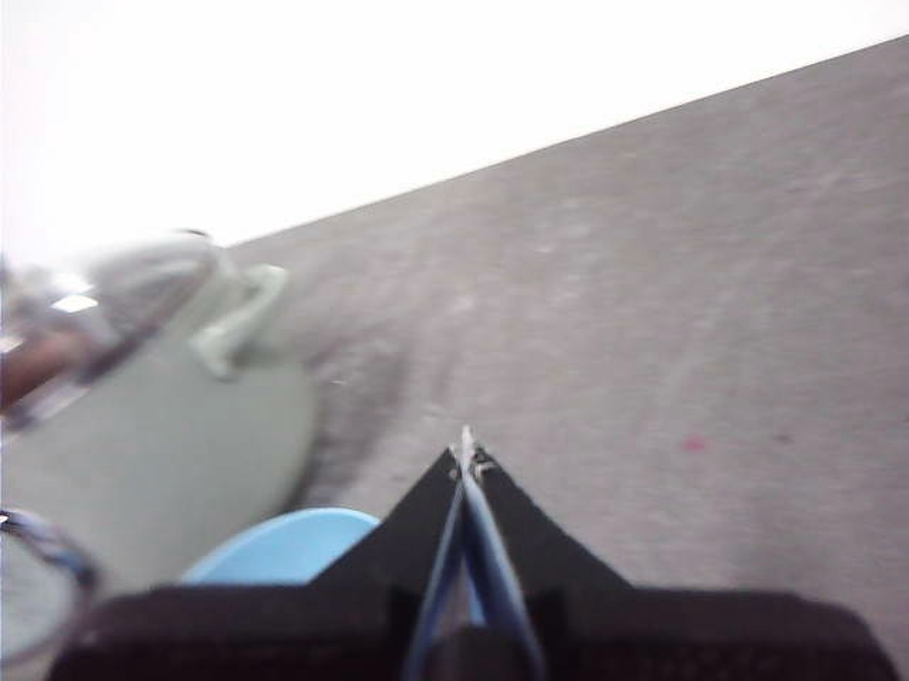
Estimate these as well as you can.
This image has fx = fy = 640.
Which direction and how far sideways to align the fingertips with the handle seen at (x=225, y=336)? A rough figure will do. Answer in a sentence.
The arm's lateral step to align the jaws with the handle seen at (x=225, y=336) is 0.11 metres left.
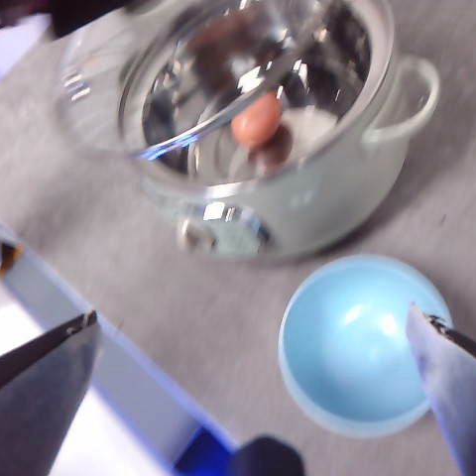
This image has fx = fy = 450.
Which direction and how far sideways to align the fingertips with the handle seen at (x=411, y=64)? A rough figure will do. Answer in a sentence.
The arm's lateral step to align the jaws with the handle seen at (x=411, y=64) is 0.11 metres right.
